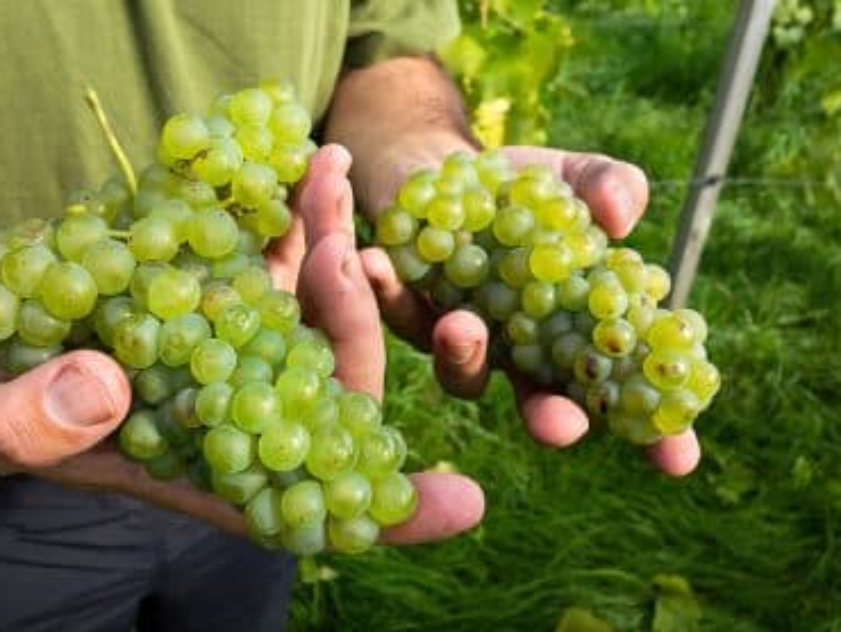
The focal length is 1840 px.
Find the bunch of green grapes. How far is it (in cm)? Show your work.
Pixel: (198, 326)
Edges: (94, 103), (376, 539)
Size in pixels = √((376 − 94)² + (539 − 103)²) = 519 px
Actual size ≈ 17.0 cm
Distance from the camera = focal length × actual size / size in pixels = 1840 × 17.0 / 519 = 60.3 cm
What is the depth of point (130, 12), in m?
0.729
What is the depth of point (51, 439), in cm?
56.7
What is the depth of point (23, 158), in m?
0.724
